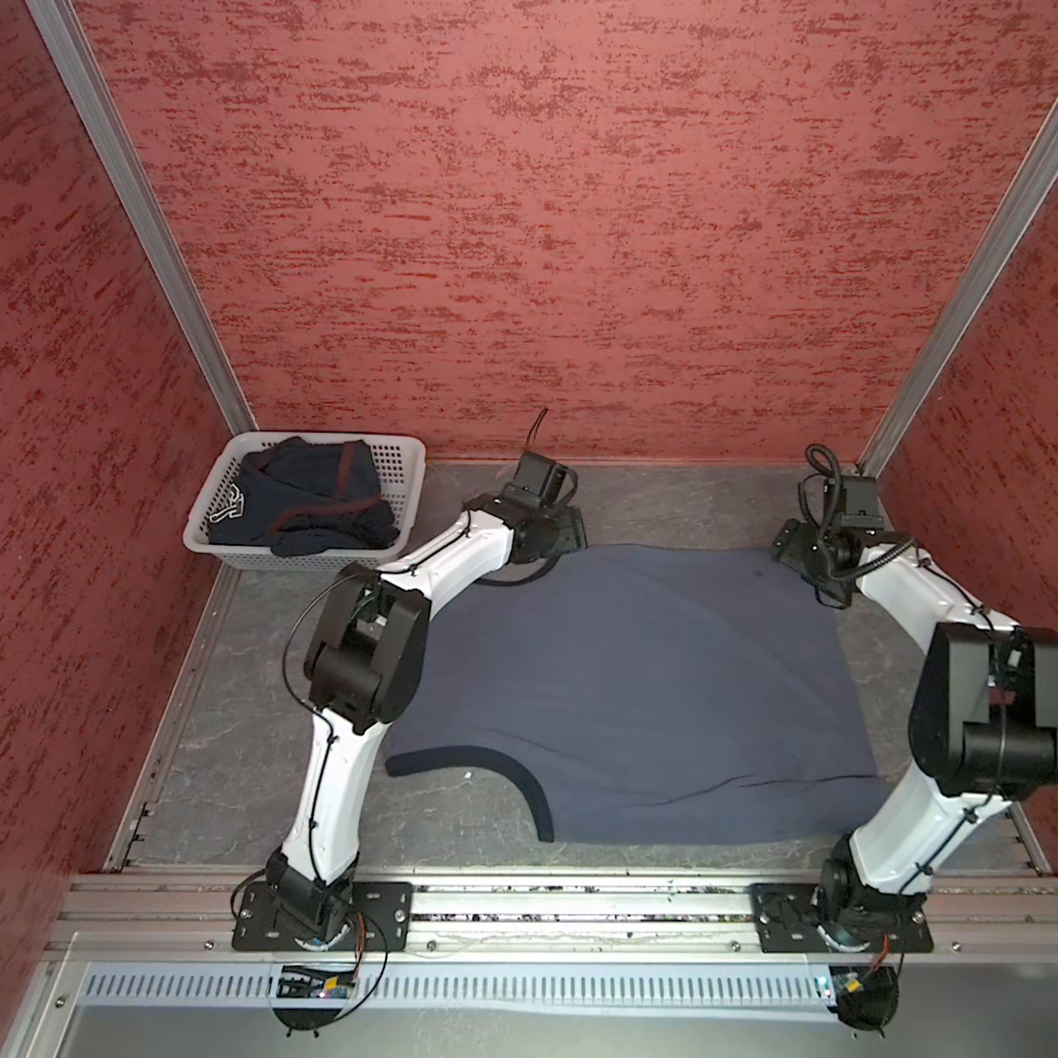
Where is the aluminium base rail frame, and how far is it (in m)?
(1038, 919), 0.772 m
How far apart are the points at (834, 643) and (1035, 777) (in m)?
0.52
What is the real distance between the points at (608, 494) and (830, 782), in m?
0.59
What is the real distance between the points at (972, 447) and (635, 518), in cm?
54.2
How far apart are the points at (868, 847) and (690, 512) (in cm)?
63.8
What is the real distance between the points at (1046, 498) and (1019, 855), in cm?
46.6
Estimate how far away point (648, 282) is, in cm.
97.6
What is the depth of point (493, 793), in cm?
84.8
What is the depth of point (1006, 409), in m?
0.93
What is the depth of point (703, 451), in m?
1.26
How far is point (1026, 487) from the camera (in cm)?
88.8
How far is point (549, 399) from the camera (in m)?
1.15
